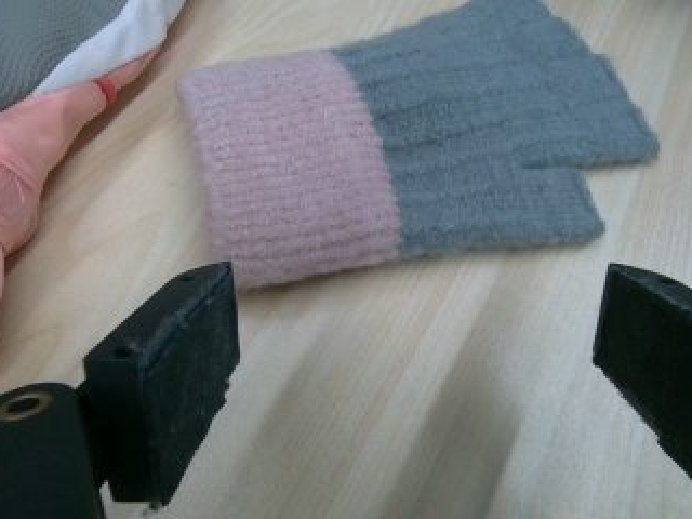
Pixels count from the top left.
### Is it the point at (165,373) or the point at (344,370) that's closer to the camera? Format: JSON
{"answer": "point at (165,373)"}

### closer to camera: the point at (148,260) or the point at (610,427)? Format: JSON
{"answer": "point at (610,427)"}

### what is distance of the point at (262,338) to the camera
(Unit: inches) Round it. Format: JSON
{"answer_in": 5}

### What distance separates the point at (165,373) from the point at (234,187)? (Unit: inches) Round it. Format: JSON
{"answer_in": 3}

### Please verify whether the lens is less than 3 inches from the point at (530,286). Format: JSON
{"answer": false}

### how far away is the point at (234,187) from the camera in this shot
(Unit: inches) Round it. Format: JSON
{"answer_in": 5}

